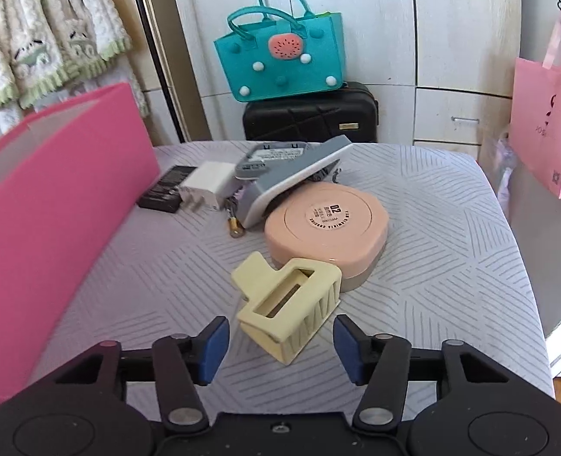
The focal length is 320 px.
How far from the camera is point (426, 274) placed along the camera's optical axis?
0.625 feet

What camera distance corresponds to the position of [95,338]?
0.610ft

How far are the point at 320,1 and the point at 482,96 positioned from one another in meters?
0.58

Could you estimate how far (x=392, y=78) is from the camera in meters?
0.88

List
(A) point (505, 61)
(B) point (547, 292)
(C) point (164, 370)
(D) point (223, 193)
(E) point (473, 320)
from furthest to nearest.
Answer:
(A) point (505, 61) > (B) point (547, 292) > (D) point (223, 193) > (E) point (473, 320) > (C) point (164, 370)

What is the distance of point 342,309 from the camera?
0.18 meters

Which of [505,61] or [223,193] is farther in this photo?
[505,61]

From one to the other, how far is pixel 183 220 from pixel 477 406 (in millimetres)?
254

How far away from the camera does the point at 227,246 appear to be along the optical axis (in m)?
0.24

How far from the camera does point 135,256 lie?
24.2cm

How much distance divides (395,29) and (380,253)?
0.88 metres

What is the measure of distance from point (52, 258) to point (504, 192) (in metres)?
1.11

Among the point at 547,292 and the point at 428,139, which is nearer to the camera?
the point at 547,292

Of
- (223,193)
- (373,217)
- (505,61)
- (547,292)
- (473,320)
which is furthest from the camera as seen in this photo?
(505,61)

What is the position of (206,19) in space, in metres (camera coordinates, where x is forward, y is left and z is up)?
(0.850, 0.232, 0.665)

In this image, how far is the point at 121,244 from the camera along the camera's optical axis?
0.26 metres

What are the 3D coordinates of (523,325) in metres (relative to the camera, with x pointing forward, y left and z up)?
(0.149, -0.148, -0.056)

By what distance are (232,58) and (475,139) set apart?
2.699 feet

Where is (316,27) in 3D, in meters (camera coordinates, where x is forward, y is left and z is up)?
(0.676, -0.088, 0.492)

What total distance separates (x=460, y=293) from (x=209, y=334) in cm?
15.4

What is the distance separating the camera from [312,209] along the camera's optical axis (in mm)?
212

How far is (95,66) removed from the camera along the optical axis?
89.6 centimetres

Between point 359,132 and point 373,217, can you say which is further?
point 359,132
